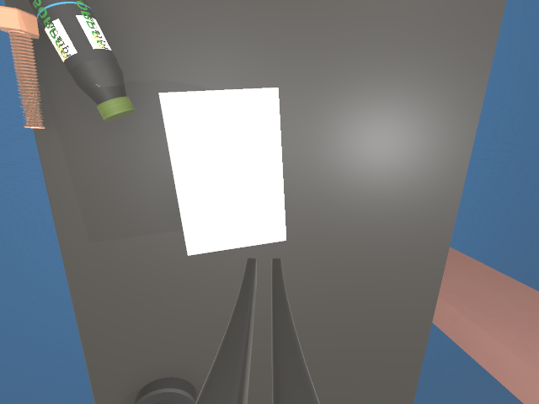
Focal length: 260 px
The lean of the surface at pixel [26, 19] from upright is 30 deg.
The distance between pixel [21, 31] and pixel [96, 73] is 75 mm.
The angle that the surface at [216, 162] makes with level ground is 0 deg.
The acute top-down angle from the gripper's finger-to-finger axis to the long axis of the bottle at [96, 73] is 69 deg.
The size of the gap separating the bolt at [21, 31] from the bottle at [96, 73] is 6 mm.
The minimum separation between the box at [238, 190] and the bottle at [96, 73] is 36 mm.
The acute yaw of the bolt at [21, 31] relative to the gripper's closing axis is 86 deg.
